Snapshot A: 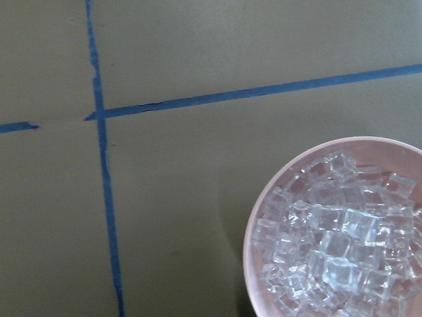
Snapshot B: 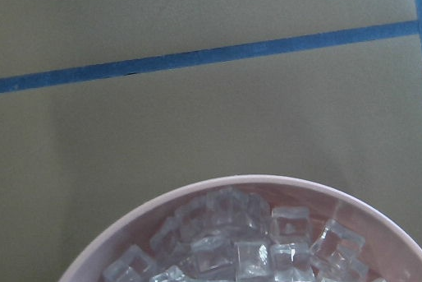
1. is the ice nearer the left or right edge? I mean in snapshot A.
Right.
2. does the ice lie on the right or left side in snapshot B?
Right.
